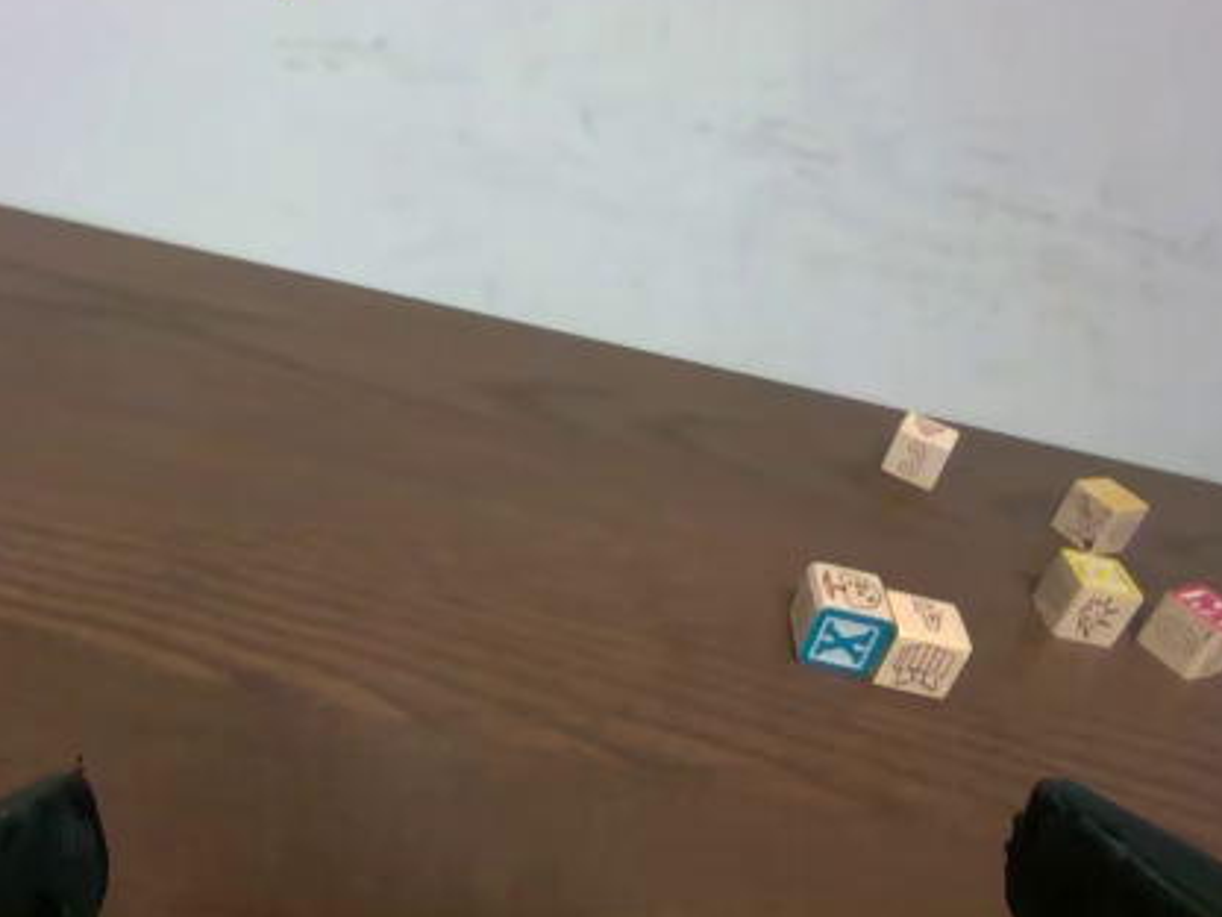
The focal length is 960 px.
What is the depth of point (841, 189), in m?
0.555
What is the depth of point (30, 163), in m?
0.580
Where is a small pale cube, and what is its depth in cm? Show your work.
Position in the image: (841, 615)
Opposite edges: (795, 608), (893, 629)
Apparent size = sqrt((893 - 795)**2 + (629 - 608)**2) = 100 px
Actual size ~ 3.8 cm
Depth = focal length * actual size / apparent size = 960 * 3.8 / 100 = 36.5 cm
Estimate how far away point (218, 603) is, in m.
0.346
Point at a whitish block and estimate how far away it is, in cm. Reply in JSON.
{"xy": [1103, 512], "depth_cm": 50.4}
